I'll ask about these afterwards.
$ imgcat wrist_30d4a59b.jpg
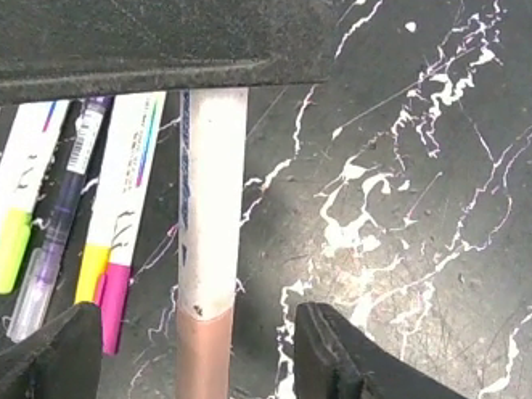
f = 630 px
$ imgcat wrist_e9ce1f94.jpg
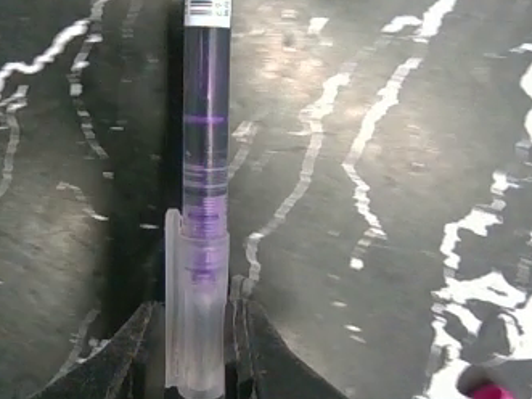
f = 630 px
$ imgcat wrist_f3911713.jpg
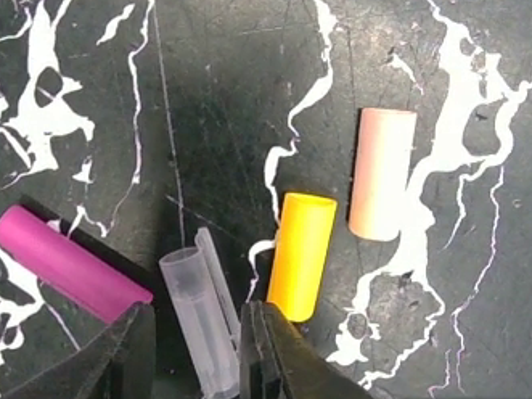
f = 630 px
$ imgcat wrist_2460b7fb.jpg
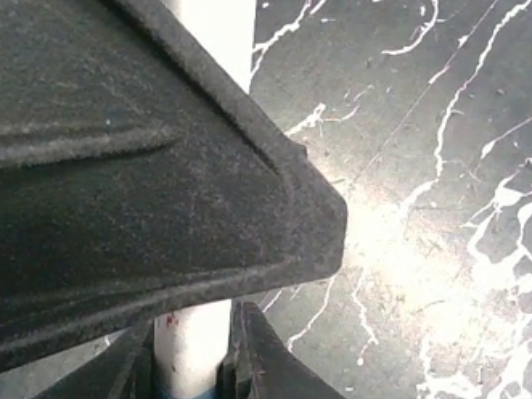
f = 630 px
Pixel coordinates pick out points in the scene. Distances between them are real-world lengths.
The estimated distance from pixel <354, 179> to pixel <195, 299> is 16.7 cm.
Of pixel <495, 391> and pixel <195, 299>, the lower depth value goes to pixel <195, 299>.
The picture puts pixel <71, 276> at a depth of 7.7 cm.
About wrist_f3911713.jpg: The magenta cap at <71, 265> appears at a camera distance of 15.2 cm.
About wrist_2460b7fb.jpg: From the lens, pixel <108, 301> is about 7.9 cm away.
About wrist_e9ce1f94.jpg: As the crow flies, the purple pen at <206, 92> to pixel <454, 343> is 9.6 cm.
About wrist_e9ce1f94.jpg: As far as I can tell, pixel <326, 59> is 15.1 cm from the camera.
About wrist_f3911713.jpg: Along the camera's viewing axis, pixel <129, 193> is 15.9 cm out.
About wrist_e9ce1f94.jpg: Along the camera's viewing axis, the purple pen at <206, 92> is 13.1 cm out.
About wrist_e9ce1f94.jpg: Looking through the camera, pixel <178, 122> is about 14.9 cm away.
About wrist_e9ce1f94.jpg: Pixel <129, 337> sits 11.3 cm from the camera.
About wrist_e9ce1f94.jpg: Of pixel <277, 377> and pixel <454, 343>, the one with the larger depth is pixel <454, 343>.
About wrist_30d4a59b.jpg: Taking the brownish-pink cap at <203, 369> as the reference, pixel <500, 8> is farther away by 14.4 cm.
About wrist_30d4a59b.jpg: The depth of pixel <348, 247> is 29.0 cm.
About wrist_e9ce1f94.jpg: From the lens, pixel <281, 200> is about 15.6 cm away.
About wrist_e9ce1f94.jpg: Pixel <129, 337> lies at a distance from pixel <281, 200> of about 5.8 cm.
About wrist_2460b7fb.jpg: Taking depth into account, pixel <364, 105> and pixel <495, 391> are 12.0 cm apart.
